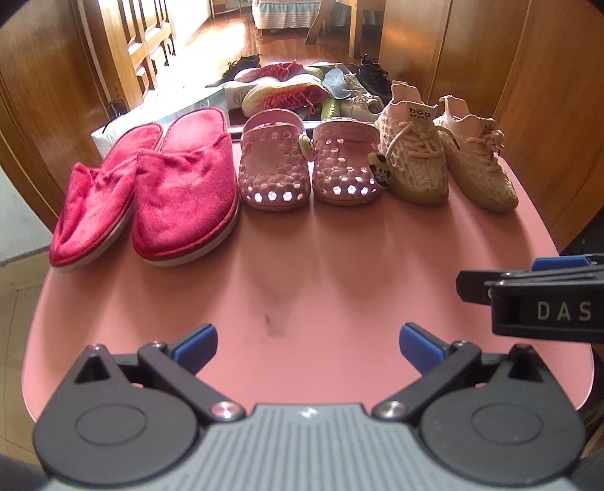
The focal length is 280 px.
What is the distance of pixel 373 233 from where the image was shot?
9.59 inches

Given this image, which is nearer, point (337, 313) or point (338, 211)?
point (337, 313)

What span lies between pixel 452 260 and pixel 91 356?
26.0 centimetres

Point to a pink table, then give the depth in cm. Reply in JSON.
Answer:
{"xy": [320, 265], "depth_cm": 22.6}

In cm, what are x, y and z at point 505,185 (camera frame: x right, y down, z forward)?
(21.4, -8.1, 24.1)

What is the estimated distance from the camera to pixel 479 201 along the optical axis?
25.8cm

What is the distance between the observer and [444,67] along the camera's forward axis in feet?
1.569

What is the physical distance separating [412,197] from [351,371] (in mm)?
168

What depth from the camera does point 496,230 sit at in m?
0.248

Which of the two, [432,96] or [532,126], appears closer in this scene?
[532,126]

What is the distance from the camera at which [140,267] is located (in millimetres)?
226

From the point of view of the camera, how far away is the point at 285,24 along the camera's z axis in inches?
60.72

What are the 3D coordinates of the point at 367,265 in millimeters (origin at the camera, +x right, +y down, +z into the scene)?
(49, 4, 226)

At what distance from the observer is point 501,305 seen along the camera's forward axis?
0.092 metres

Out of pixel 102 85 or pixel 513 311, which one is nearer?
pixel 513 311

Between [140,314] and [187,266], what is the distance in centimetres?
5.9

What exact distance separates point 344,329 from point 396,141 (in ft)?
0.617

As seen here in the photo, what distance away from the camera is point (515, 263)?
22.5 cm
